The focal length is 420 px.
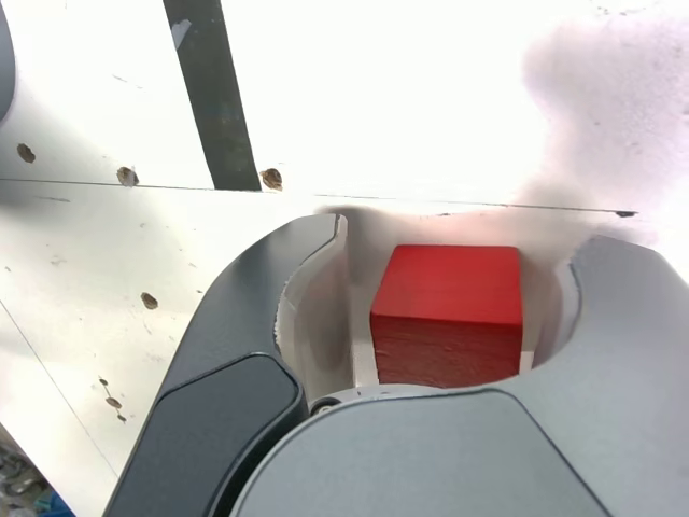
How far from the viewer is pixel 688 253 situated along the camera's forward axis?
0.12 meters

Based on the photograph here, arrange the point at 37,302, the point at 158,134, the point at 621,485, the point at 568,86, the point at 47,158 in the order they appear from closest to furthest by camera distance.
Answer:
the point at 621,485
the point at 568,86
the point at 158,134
the point at 47,158
the point at 37,302

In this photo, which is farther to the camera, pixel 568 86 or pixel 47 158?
pixel 47 158

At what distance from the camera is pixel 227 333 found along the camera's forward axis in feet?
0.26

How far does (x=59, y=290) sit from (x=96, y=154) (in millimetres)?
101

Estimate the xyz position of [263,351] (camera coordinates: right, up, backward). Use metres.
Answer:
(-0.014, -0.016, -0.075)

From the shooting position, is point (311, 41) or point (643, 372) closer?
point (643, 372)

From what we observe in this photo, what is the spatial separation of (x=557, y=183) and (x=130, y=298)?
0.20 metres

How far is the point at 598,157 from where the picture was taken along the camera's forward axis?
0.12m

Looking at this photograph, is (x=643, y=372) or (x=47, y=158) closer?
(x=643, y=372)

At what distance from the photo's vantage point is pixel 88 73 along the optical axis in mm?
148

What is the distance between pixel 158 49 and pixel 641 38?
136 mm

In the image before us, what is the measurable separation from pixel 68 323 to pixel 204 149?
0.534ft

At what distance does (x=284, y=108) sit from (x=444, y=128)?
5.0 centimetres

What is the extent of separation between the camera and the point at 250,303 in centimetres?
8.6

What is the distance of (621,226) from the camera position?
0.403 ft

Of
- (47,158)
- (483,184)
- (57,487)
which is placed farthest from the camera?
(57,487)

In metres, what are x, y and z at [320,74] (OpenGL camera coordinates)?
(-0.006, 0.055, -0.125)

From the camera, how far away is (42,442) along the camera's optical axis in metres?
0.36

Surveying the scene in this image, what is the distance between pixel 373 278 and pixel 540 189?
66 mm

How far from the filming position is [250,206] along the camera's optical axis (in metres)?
0.16

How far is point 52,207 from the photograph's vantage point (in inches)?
7.57

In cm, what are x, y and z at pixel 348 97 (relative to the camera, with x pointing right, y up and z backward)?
(0.2, 4.9, -12.6)
